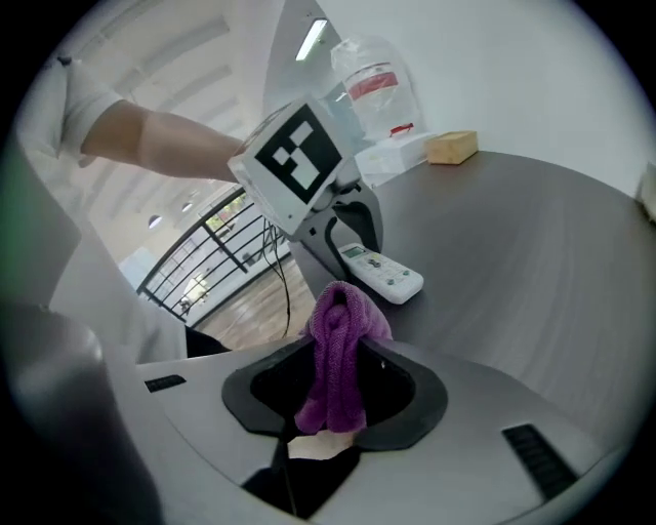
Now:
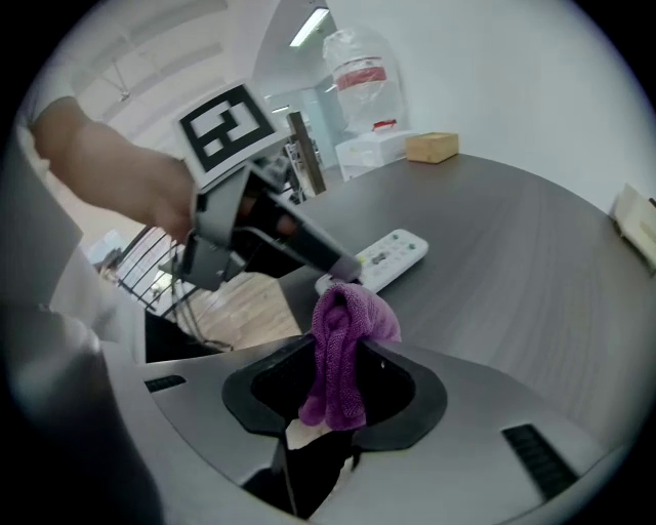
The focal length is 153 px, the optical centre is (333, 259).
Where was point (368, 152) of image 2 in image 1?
[388, 158]
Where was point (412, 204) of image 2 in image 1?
[438, 209]
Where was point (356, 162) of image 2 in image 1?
[377, 170]
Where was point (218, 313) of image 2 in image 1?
[247, 324]
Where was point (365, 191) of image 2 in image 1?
[389, 199]
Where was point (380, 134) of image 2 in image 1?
[398, 140]
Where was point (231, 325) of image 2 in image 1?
[259, 336]
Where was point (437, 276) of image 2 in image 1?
[469, 283]
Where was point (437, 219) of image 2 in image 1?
[465, 224]
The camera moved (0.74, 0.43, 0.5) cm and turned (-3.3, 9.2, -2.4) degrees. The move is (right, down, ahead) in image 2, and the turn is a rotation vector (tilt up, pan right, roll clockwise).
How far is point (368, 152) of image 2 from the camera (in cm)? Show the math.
In image 1: (388, 158)
Lens distortion: too large to triangulate
Depth ≈ 52.2 cm
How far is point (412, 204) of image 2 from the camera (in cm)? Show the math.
In image 1: (438, 209)
Lens distortion: too large to triangulate
Depth ≈ 26.2 cm
